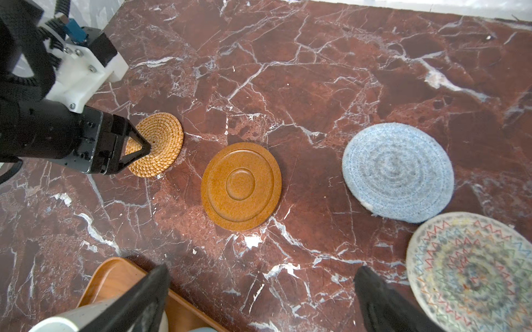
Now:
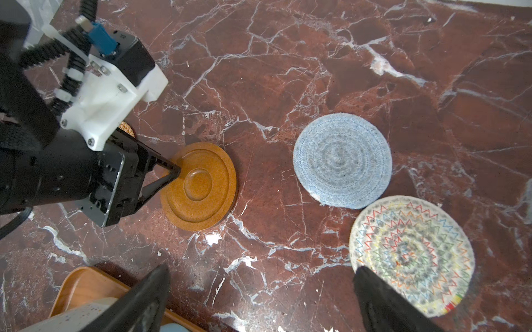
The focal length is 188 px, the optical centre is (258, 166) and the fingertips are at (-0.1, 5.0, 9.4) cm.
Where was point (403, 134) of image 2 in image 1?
[464, 148]
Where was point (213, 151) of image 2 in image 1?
[257, 152]
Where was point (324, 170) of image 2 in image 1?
[377, 179]
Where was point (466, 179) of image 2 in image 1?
out of view
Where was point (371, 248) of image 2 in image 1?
[434, 266]
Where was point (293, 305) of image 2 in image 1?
[341, 323]
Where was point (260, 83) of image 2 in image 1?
[307, 90]
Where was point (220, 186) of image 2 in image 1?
[263, 187]
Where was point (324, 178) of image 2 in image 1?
[377, 187]
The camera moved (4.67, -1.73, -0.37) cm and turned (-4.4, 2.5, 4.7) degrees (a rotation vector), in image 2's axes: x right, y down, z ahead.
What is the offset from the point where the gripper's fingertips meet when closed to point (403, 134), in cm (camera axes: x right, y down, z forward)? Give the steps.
In image 1: (464, 148)
Lens distortion: small
Without the rotation = (464, 148) rotated by (4.4, -2.5, -4.7) degrees = (447, 118)
Parallax in x = 447 - 403 = 44 px
Pixels from centre = 447 - 258 = 189 px
Depth = (focal length × move right - pixels from centre × move ahead) / parallax = (188 × 4.67 - 189 × (-0.37)) / 44 = (877.96 - (-69.93)) / 44 = 947.89 / 44 = 21.5 cm
Right of the camera ≈ 16.6 cm
Down from the camera ≈ -3.5 cm
From the fingertips = (right, down, depth) - fingertips = (16.6, -3.5, 21.5) - (-0.1, 5.0, 9.4) = (16.7, -8.5, 12.1) cm
Between the fingers? no
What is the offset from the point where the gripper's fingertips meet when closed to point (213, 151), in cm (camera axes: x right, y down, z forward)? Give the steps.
In image 1: (257, 152)
Lens distortion: small
Without the rotation = (257, 152) rotated by (4.4, -2.5, -4.7) degrees = (247, 138)
Parallax in x = 247 - 213 = 34 px
Pixels from centre = 247 - 258 = -11 px
Depth = (focal length × move right - pixels from centre × move ahead) / parallax = (188 × 4.67 - (-11) × (-0.37)) / 34 = (877.96 - 4.07) / 34 = 873.89 / 34 = 25.7 cm
Right of the camera = (x - centre x) × depth / focal length = (213 - 258) × 25.7 / 188 = -6.2 cm
Down from the camera = (y - centre y) × depth / focal length = (151 - 166) × 25.7 / 188 = -2.1 cm
From the fingertips = (right, down, depth) - fingertips = (-6.2, -2.1, 25.7) - (-0.1, 5.0, 9.4) = (-6.1, -7.1, 16.3) cm
Between the fingers? no
